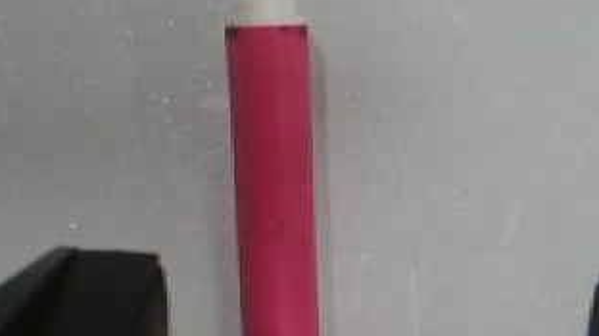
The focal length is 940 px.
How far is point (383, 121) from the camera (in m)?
0.189
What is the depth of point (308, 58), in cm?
17.6
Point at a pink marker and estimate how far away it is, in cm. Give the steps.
Pixel: (265, 37)
Edge pixels: (242, 305), (317, 302)
Apparent span = sqrt((317 - 242)**2 + (305 - 302)**2) = 75 px
Real span ~ 1.4 cm
Depth = focal length * real span / apparent span = 940 * 1.4 / 75 = 17.5 cm
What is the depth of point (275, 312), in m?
0.177
